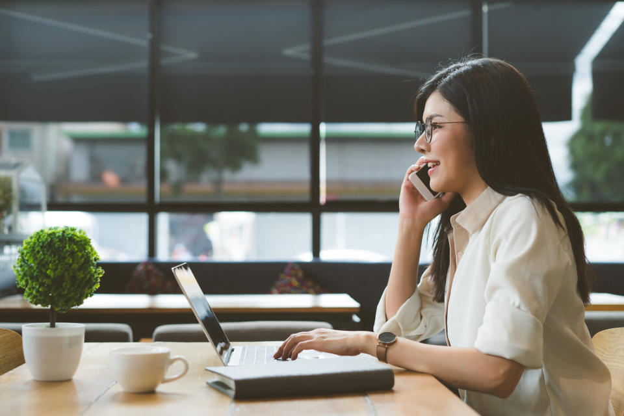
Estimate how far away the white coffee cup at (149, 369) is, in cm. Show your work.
Endpoints: (112, 371), (188, 366)
True size ~ 12.9 cm
Apparent size = sqrt((188 - 112)**2 + (371 - 366)**2) = 76 px
Focal length ~ 610 px
Depth = focal length * true size / apparent size = 610 * 12.9 / 76 = 103.5 cm
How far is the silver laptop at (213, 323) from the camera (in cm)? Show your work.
Endpoints: (178, 265), (326, 358)
True size ~ 39.8 cm
Apparent size = sqrt((326 - 178)**2 + (358 - 265)**2) = 175 px
Depth = focal length * true size / apparent size = 610 * 39.8 / 175 = 138.7 cm
